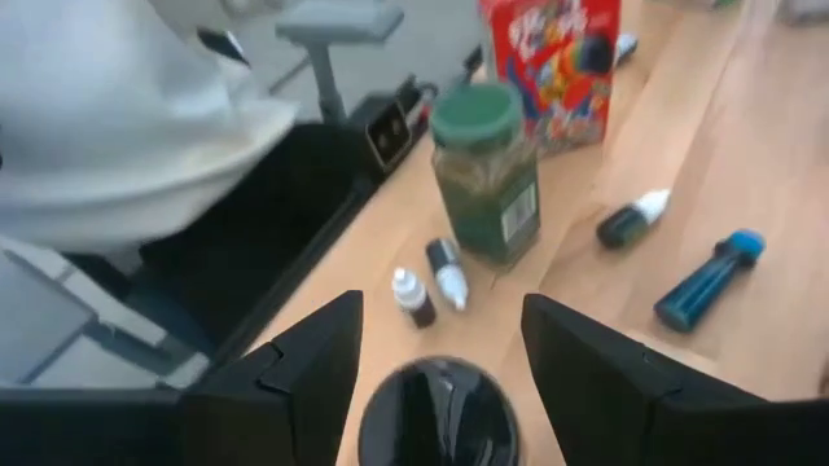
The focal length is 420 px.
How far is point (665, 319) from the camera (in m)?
0.212
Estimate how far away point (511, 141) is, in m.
0.195
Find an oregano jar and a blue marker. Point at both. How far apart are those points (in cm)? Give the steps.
Oregano jar: at (488, 175), depth ≈ 20.2 cm
Blue marker: at (711, 280), depth ≈ 20.9 cm
Difference across the image ≈ 12.5 cm
Depth difference = 20.9 - 20.2 = 0.7 cm
Distance = sqrt(difference across the image^2 + depth difference^2) = sqrt(12.5^2 + 0.7^2) = 12.5 cm
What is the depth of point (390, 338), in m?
0.256
